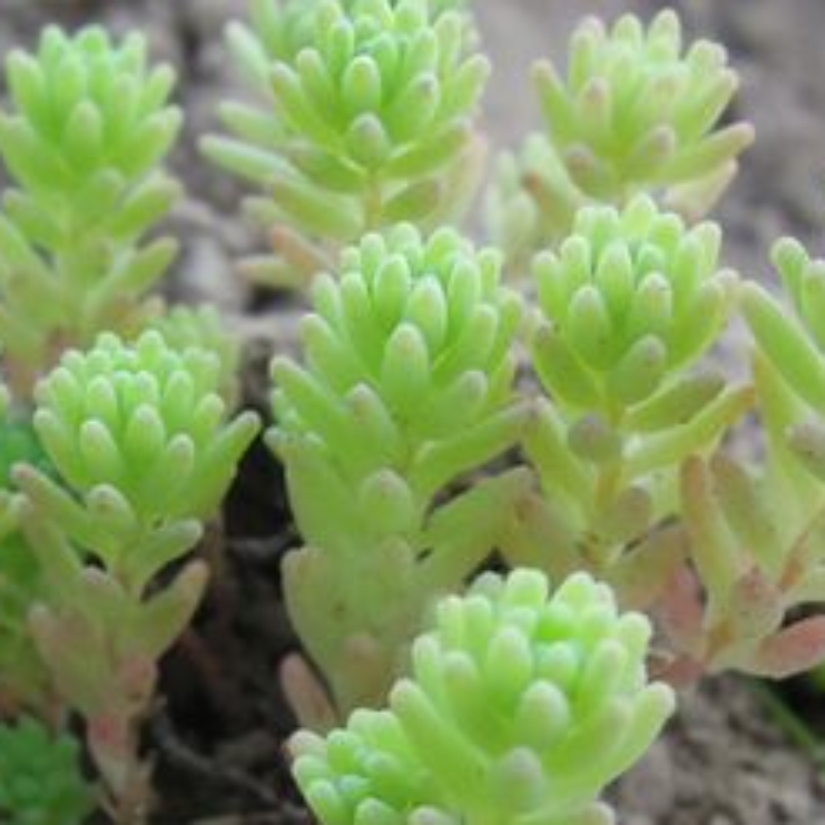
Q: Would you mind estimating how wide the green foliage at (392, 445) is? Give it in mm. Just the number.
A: 21
